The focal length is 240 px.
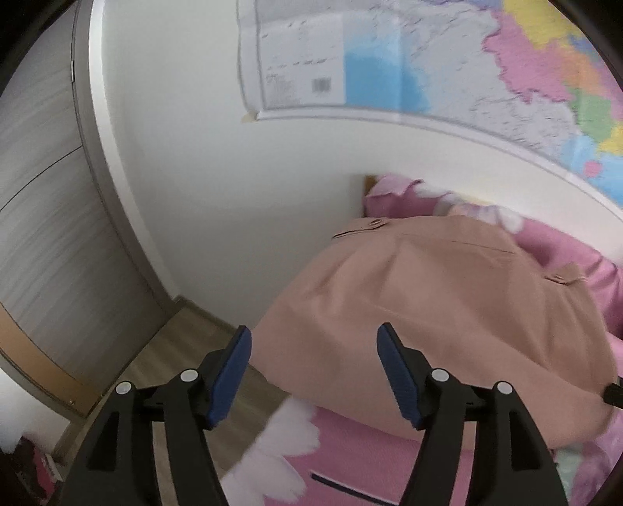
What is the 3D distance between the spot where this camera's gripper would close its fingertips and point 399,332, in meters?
0.060

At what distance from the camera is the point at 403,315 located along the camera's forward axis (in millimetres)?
158

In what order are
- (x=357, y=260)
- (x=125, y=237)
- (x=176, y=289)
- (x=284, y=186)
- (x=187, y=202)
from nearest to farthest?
(x=357, y=260), (x=284, y=186), (x=187, y=202), (x=125, y=237), (x=176, y=289)

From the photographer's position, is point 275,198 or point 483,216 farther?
point 275,198

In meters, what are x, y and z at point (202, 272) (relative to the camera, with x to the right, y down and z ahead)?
(-0.370, 0.018, 0.758)

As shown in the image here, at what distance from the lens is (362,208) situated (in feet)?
1.126

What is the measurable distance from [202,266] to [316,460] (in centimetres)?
71.9

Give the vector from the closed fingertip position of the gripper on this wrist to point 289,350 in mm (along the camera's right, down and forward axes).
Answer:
(-16, 24, 34)

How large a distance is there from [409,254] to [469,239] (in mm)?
66

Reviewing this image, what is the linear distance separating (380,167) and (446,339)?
241 mm

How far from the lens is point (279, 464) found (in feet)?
0.390

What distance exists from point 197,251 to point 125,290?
465mm

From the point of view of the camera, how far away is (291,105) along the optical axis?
28.6 cm

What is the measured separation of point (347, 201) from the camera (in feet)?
1.150

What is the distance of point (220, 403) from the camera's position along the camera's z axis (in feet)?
0.221

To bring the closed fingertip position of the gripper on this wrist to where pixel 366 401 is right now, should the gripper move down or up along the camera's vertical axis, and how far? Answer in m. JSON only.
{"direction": "down", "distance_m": 0.047}

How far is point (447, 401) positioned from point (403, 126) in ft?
0.953

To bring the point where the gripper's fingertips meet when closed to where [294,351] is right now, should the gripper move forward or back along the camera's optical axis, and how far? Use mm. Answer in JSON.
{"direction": "forward", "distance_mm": 31}

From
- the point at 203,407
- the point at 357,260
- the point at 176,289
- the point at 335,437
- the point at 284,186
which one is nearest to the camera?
the point at 203,407

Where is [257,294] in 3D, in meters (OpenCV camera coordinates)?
(-0.151, 0.074, 0.658)

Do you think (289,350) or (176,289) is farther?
(176,289)

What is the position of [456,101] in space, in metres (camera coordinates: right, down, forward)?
(0.164, -0.189, 0.188)

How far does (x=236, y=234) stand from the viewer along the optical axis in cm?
52.6

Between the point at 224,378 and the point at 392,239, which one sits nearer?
the point at 224,378

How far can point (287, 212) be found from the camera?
419 millimetres

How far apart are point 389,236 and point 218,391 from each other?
21.8 cm

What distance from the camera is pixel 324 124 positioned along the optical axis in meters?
0.287
